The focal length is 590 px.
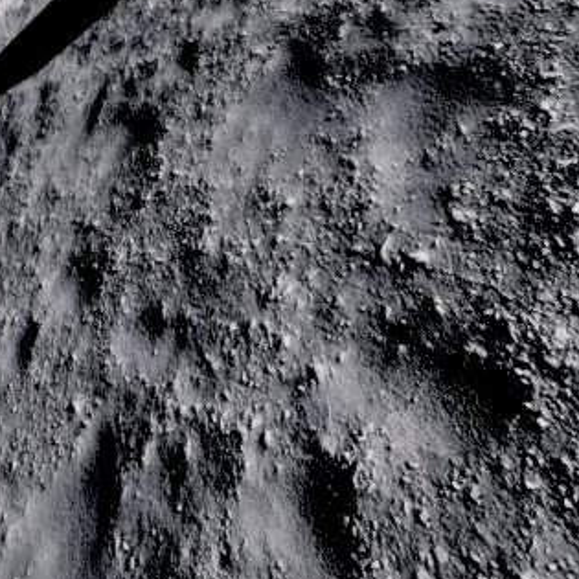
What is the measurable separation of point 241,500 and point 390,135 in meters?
2.77

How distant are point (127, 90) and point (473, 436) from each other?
6.66 meters

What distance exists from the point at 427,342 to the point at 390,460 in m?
0.68

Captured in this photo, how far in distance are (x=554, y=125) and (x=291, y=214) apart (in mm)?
1873

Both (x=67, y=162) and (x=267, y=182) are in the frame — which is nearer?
(x=267, y=182)

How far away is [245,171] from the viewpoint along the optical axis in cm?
536

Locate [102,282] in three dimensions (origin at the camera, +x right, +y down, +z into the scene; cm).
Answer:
(-197, -9, 592)

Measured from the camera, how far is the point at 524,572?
2.88 m

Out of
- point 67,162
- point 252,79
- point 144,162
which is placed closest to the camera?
point 252,79

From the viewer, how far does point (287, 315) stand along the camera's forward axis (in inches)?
169

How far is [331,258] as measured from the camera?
4.29 meters

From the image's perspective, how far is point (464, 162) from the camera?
402cm

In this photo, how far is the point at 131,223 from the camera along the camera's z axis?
20.1 ft

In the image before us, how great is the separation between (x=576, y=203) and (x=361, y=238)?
1.29 metres

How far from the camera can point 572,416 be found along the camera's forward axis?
304 centimetres

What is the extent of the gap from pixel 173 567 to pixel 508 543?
202 cm

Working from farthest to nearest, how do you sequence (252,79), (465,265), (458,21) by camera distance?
(252,79), (458,21), (465,265)

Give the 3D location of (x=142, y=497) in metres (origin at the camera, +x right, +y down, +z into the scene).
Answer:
(-1.08, 1.46, 4.28)

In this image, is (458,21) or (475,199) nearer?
(475,199)

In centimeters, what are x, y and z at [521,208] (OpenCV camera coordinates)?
(129, -49, 365)

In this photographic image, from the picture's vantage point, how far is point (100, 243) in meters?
6.32

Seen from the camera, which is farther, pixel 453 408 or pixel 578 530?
pixel 453 408

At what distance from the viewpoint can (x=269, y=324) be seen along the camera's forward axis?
435 centimetres
